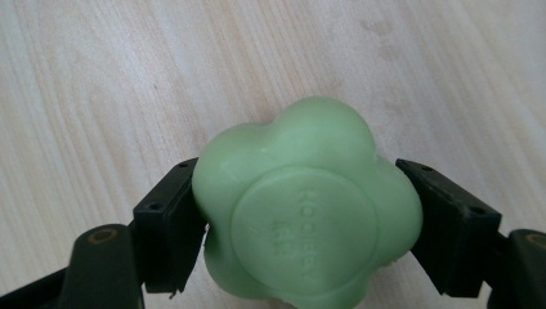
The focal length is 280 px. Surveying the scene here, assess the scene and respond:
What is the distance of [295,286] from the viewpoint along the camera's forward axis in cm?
6.5

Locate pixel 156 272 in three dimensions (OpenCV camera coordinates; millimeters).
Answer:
(-28, 28, 68)

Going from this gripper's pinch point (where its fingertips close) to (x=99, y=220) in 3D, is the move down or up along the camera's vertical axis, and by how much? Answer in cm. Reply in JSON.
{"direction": "down", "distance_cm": 1.9}

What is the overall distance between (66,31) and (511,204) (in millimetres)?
191

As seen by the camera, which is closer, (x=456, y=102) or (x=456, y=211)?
(x=456, y=211)

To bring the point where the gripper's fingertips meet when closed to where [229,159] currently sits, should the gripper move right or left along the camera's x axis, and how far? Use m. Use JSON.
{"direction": "left", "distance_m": 0.019}

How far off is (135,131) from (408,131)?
0.357 feet

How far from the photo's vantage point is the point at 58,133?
112 millimetres

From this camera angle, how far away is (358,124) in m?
0.066

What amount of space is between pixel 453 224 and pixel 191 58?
10.3 centimetres

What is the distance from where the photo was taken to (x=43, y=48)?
4.37 inches

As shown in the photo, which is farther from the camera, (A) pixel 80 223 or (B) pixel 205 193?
(A) pixel 80 223

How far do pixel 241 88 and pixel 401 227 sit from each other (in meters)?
0.075

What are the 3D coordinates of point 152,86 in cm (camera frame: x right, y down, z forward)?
(-4.7, -2.7, 11.1)

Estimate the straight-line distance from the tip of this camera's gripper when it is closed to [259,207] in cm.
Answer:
5.0

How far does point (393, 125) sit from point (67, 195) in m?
0.134

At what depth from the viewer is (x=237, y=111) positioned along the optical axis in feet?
0.363

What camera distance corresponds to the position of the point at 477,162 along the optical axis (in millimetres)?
110

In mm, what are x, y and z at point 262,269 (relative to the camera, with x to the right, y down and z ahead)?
(-2, 27, 66)

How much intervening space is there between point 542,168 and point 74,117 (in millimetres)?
188

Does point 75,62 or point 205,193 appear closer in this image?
point 205,193

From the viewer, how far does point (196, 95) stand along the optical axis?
11.1 cm

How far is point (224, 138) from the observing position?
71mm

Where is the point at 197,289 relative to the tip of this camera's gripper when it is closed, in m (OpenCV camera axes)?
(-0.039, 0.047, 0.002)

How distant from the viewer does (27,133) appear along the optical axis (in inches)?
4.43
